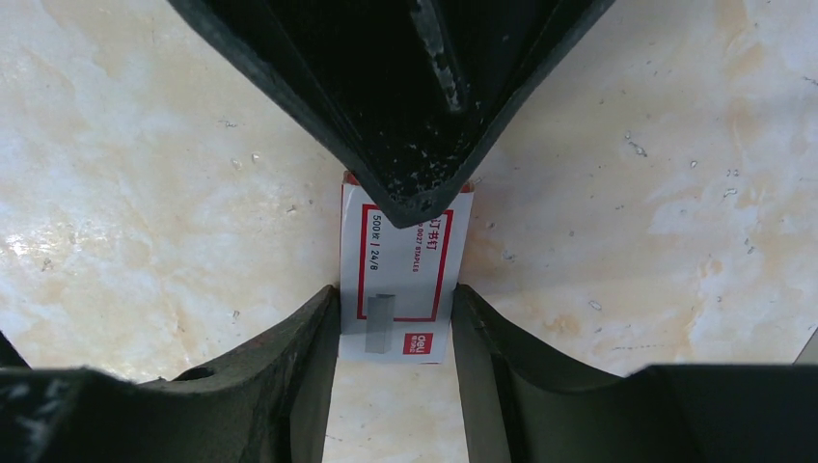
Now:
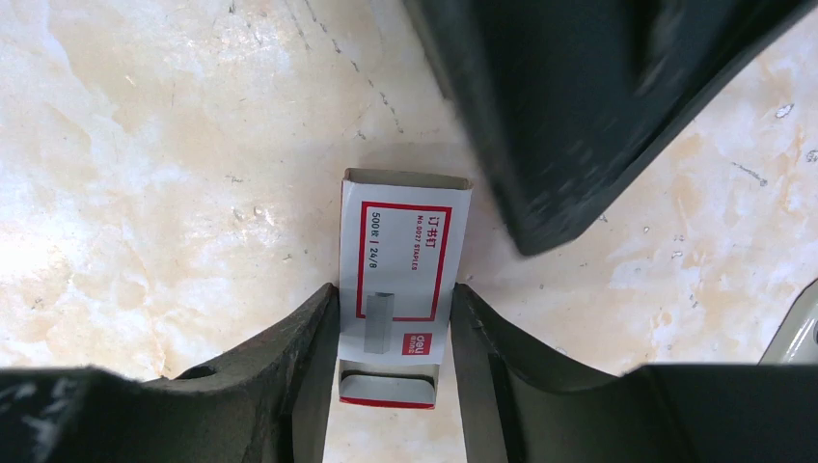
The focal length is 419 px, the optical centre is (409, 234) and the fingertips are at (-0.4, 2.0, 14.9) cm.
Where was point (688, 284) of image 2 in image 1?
[743, 226]
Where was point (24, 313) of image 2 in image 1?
[35, 275]
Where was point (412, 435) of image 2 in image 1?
[436, 395]
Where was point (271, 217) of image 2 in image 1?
[271, 164]
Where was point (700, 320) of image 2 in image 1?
[757, 268]
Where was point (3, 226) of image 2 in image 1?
[0, 185]
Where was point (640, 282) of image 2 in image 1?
[686, 225]
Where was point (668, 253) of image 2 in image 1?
[719, 191]
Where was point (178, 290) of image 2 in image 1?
[183, 248]
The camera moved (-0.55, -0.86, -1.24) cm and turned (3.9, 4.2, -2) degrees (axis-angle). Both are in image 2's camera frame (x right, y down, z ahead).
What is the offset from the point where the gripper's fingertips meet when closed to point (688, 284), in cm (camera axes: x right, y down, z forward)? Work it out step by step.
In image 1: (743, 226)
Lens distortion: small
With the camera's turn undone = (743, 226) rotated by (-3.9, -4.2, 2) degrees = (696, 265)
Shift in y = 265 - 284 = -19 px
Pixels from centre = 265 - 234 = 31 px
Depth = (focal length * move down - pixels from centre * move ahead) / shift = (419 * (-0.86) - 31 * (-1.24)) / (-19) = (-360.34 - (-38.44)) / (-19) = -321.9 / (-19) = 16.9 cm
Right of the camera = (x - centre x) * depth / focal length = (688 - 409) * 16.9 / 419 = 11.3 cm
Down from the camera = (y - centre y) * depth / focal length = (284 - 234) * 16.9 / 419 = 2.0 cm
From the fingertips = (right, down, depth) - fingertips = (11.3, 2.0, 16.9) - (-0.4, 2.0, 14.9) = (11.7, 0.0, 2.0) cm
Would closing now pinch that exact spot? no
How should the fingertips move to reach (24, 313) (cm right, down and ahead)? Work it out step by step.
In image 1: (35, 275)
Lens distortion: small
With the camera's turn undone = (35, 275) rotated by (-3.9, -4.2, 2) degrees = (-30, 293)
Shift in x = -30 - 24 = -54 px
Pixels from centre = -30 - 409 = -439 px
Depth = (focal length * move right - pixels from centre * move ahead) / shift = (419 * (-0.55) - (-439) * (-1.24)) / (-54) = (-230.45 - 544.36) / (-54) = -774.81 / (-54) = 14.3 cm
Right of the camera: about -13.3 cm
Down from the camera: about 2.7 cm
From the fingertips = (right, down, depth) - fingertips = (-13.3, 2.7, 14.3) - (-0.4, 2.0, 14.9) = (-12.9, 0.7, -0.6) cm
Would closing now pinch that exact spot? no
